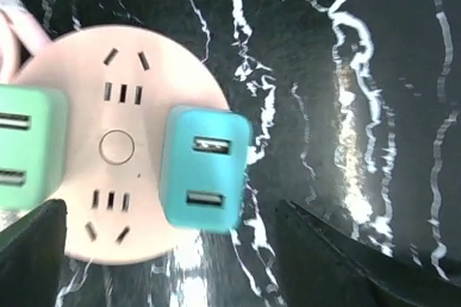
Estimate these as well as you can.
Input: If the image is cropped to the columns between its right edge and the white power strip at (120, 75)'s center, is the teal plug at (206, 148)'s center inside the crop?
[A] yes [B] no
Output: [A]
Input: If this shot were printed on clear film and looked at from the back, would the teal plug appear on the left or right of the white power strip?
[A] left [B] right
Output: [A]
